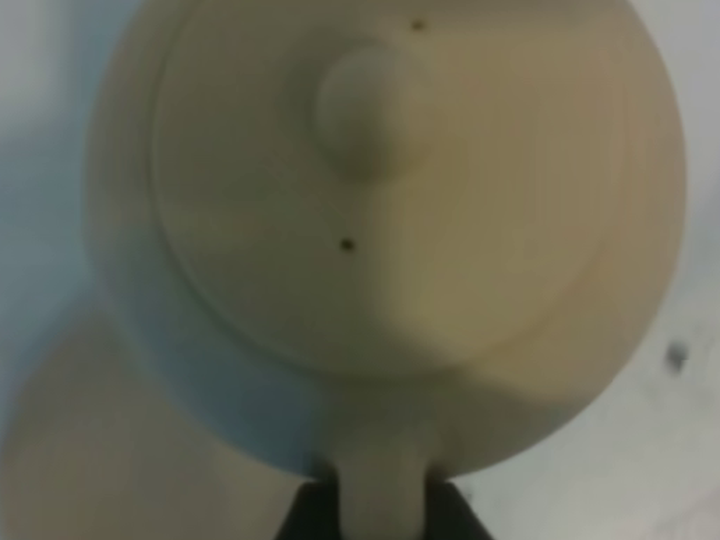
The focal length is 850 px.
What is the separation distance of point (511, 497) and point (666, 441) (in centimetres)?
4.5

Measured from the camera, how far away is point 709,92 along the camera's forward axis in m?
0.237

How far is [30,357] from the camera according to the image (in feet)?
0.812

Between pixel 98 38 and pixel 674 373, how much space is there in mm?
189

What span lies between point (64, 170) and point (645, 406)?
7.03 inches

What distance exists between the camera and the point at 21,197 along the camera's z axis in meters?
0.252

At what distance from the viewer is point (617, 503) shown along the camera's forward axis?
236mm

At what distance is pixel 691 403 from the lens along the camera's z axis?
0.772 ft

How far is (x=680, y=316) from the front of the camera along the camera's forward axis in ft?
0.772

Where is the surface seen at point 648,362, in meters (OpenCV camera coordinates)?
(0.079, 0.025, 0.236)

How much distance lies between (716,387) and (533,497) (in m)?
0.058

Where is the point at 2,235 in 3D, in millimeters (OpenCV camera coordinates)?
(-106, -10, 252)

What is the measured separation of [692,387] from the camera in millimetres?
235

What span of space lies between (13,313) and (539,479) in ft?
0.523

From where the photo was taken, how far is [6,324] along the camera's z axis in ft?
0.820

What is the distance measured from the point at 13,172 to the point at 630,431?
0.192 m

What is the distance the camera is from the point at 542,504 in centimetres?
23.8

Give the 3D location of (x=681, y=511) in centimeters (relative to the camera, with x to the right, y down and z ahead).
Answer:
(8.8, 6.6, 23.5)
